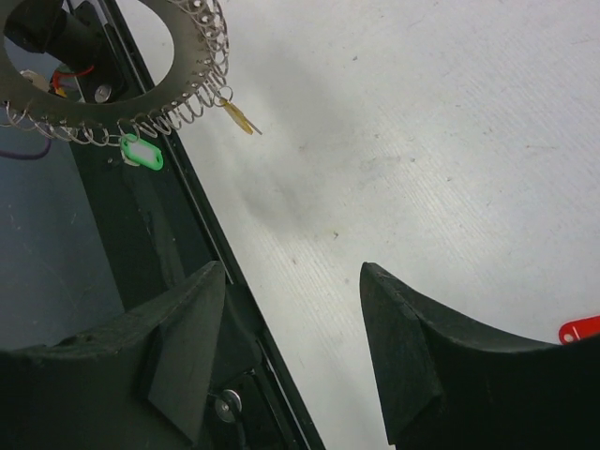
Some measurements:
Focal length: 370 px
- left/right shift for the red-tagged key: 21.7 centimetres to the right
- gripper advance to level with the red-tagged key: 3.5 centimetres
